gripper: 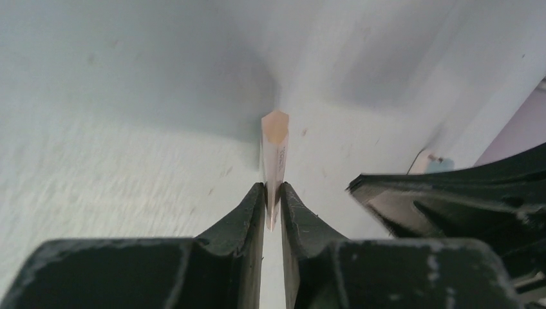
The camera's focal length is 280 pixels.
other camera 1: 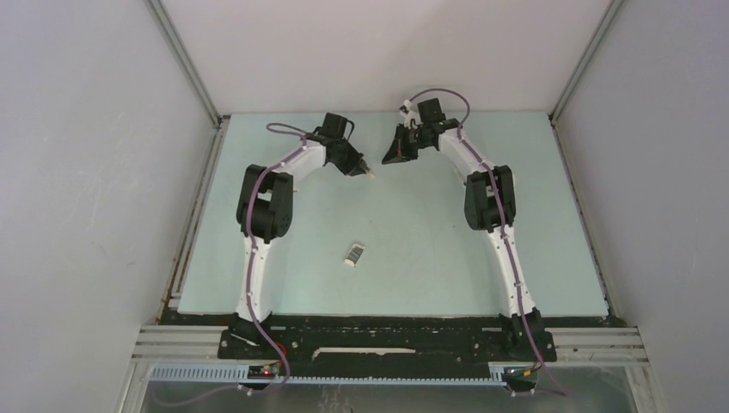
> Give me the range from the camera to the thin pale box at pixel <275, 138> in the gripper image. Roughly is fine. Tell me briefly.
Estimated at 13 cm.
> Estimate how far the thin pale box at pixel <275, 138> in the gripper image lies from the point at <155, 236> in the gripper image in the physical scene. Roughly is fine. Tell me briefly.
Just about 9 cm.
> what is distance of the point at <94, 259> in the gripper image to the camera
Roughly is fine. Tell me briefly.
That's 3 cm.
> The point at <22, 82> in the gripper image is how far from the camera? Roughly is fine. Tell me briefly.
Around 8 cm.
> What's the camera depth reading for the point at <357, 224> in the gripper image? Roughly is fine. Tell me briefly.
Roughly 35 cm.
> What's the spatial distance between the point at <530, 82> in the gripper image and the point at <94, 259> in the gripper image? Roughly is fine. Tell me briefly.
Just about 64 cm.
